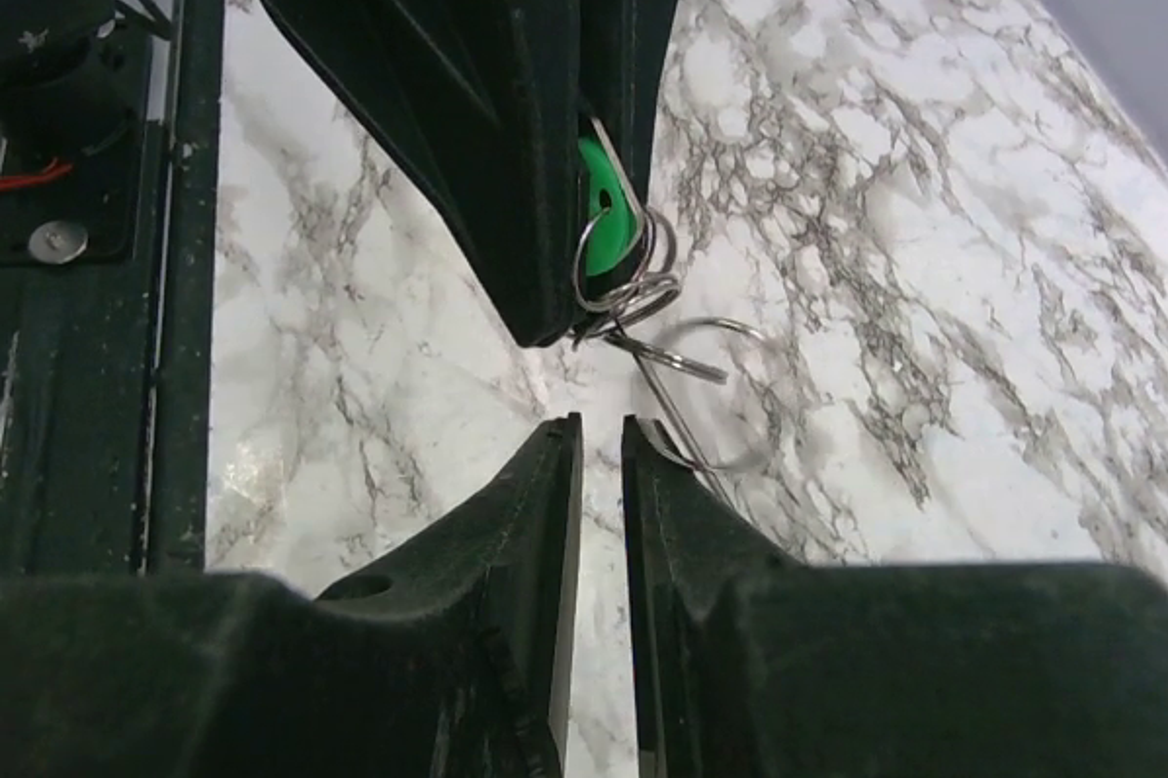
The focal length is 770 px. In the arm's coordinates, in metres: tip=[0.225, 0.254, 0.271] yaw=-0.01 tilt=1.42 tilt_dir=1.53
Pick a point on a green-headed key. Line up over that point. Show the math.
Green-headed key: pixel (602, 225)
Spot straight below the gripper: (525, 655)
Offset right in the image ≈ -0.006 m (measured in the arm's xy plane; from this camera angle, the point appears right of the landing spot)
Offset up in the image ≈ 0.017 m
Image right, in the arm's axes = (cos(yaw), sin(yaw)) = (cos(-0.01), sin(-0.01)) = (1.000, -0.010)
Image up, in the arm's axes = (-sin(yaw), cos(yaw)) = (0.010, 1.000)
Move = offset right × image right + offset up × image up = -0.006 × (1.000, -0.010) + 0.017 × (0.010, 1.000) = (-0.006, 0.017) m
New position = tip + move = (0.225, 0.254) + (-0.006, 0.017) = (0.219, 0.271) m
Length of the move = √((-0.006)² + 0.017²) = 0.018 m
Lined up before moving (within 0.02 m)? 0.018 < 0.02, so yes
